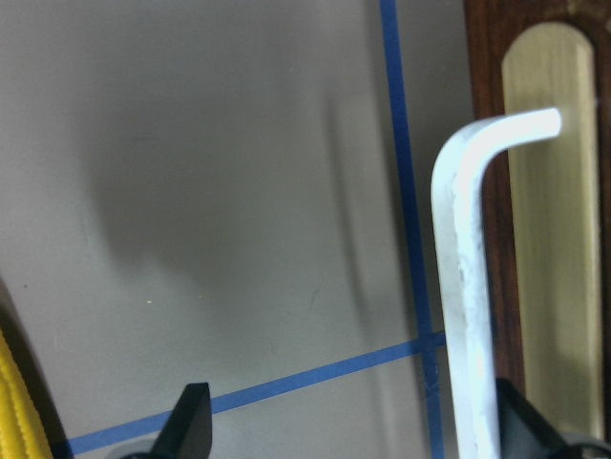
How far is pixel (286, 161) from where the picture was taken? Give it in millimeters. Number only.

248

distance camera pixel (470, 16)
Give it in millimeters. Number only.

191

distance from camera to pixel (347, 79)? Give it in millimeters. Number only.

249

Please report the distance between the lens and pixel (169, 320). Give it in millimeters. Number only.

246

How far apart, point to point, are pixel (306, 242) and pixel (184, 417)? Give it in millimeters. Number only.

148

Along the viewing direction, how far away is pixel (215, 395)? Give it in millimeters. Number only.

261

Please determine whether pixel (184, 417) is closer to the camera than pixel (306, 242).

yes

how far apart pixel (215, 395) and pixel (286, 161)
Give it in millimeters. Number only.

142

